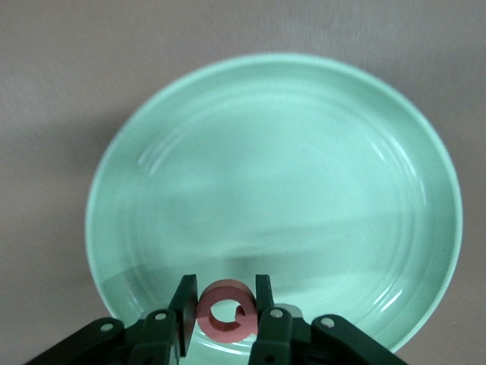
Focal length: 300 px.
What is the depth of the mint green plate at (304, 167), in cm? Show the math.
Actual size ≈ 18.5 cm
Edges: (94, 179), (462, 214)
Size in the image = √((462 - 94)² + (214 - 179)²) = 370 px
Distance from the camera = focal length · actual size / size in the image = 300 · 18.5 / 370 = 15.0 cm
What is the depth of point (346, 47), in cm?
15.1
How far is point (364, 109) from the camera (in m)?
0.146
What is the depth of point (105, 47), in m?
0.152
